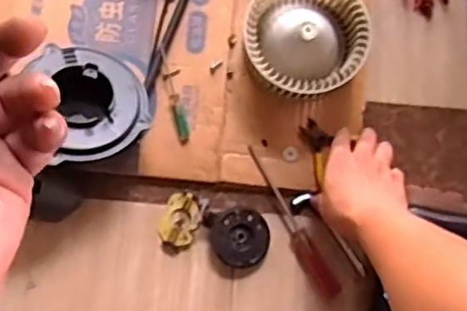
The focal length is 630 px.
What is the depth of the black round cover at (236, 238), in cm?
74.6
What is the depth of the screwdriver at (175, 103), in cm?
76.5
